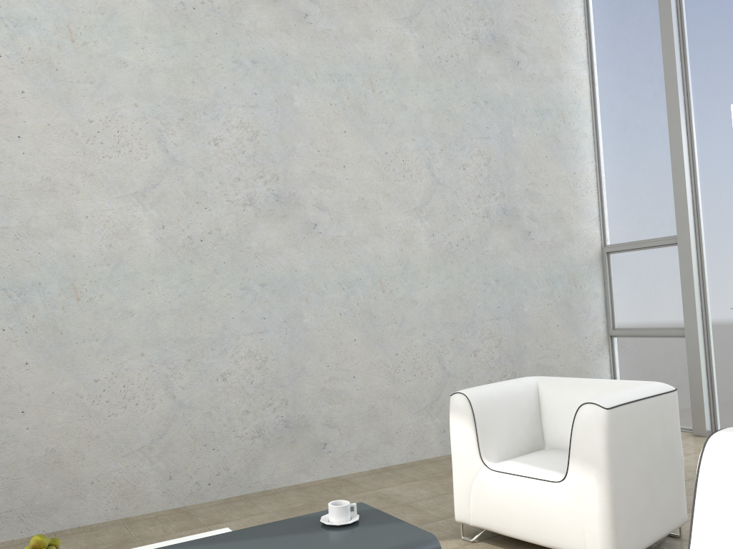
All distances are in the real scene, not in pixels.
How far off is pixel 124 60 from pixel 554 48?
3.82m

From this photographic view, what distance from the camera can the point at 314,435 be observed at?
426 cm

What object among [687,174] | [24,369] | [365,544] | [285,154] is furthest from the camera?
[687,174]

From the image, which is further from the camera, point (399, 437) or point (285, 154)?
point (399, 437)

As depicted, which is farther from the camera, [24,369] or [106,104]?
[106,104]

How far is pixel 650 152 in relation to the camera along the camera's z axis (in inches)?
217

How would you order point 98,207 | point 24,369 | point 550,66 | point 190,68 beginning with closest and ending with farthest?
point 24,369, point 98,207, point 190,68, point 550,66

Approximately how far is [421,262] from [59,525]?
2.89 m

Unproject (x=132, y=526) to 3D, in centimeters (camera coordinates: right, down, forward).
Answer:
(-128, 137, 345)

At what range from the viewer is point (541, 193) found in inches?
219

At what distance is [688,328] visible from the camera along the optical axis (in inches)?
201

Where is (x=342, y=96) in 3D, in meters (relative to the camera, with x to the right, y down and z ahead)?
(-0.17, -1.29, 4.59)

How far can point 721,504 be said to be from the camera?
1.73m

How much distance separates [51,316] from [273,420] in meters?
1.47

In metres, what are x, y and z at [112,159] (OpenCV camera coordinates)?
(-1.50, -0.68, 3.74)

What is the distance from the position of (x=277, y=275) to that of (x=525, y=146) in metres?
2.61

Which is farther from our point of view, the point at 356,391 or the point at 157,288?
the point at 356,391

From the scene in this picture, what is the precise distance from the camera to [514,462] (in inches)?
114

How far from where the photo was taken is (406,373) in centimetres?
468

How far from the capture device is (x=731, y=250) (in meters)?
4.93

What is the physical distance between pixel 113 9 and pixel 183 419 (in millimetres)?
2504

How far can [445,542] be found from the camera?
2.98 m

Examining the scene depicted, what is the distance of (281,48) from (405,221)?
4.96 ft
